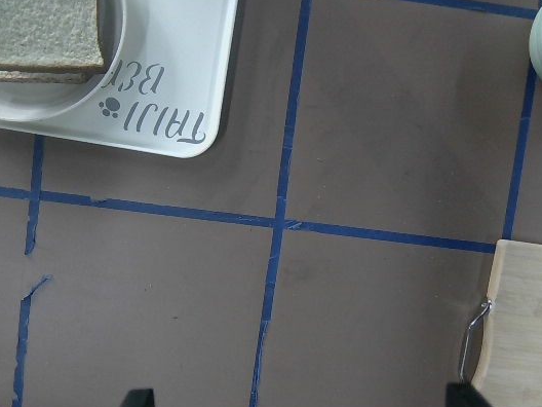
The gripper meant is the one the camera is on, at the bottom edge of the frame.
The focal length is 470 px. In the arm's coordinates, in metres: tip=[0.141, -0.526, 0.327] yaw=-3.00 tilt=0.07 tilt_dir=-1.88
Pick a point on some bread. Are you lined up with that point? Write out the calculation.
Bread: pixel (35, 23)
Where the gripper would land: (265, 270)
Gap right in the picture ≈ -0.199 m
Gap up in the picture ≈ 0.230 m
Picture right, in the arm's axes = (cos(yaw), sin(yaw)) = (cos(-3.00), sin(-3.00)) = (-0.990, -0.141)
Picture up, in the arm's axes = (-sin(yaw), cos(yaw)) = (0.141, -0.990)
Move = gap right × picture right + gap up × picture up = -0.199 × (-0.990, -0.141) + 0.230 × (0.141, -0.990) = (0.229, -0.200) m
New position = tip + move = (0.141, -0.526) + (0.229, -0.200) = (0.370, -0.726) m
Distance to move = √(0.229² + (-0.200)²) = 0.304 m
Lined up (within 0.02 m)? 0.304 ≥ 0.02, so no
